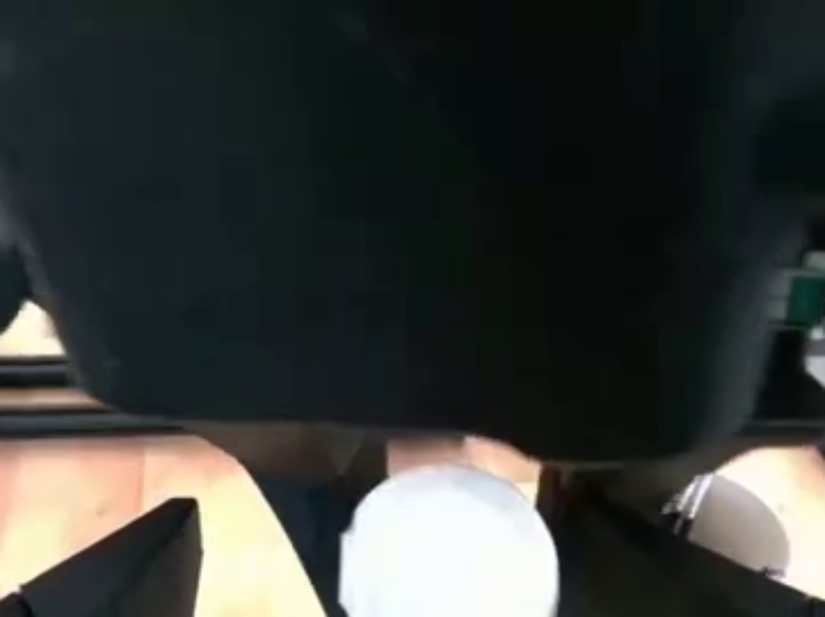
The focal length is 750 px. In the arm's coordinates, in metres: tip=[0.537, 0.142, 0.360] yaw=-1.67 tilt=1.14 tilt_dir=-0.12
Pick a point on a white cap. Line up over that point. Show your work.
White cap: at (449, 558)
Where the gripper would land: (397, 533)
Gap right in the image ≈ 0.005 m
Gap up in the image ≈ -0.011 m
Image right, in the arm's axes = (cos(yaw), sin(yaw)) = (cos(-1.67), sin(-1.67)) = (-0.099, -0.995)
Image up, in the arm's axes = (-sin(yaw), cos(yaw)) = (0.995, -0.099)
Move = gap right × image right + gap up × image up = 0.005 × (-0.099, -0.995) + (-0.011) × (0.995, -0.099) = (-0.011, -0.004) m
Goal = tip + move = (0.537, 0.142) + (-0.011, -0.004) = (0.526, 0.138) m
Length of the move = √((-0.011)² + (-0.004)²) = 0.012 m
Already lined up (within 0.02 m)? 0.012 < 0.02, so yes
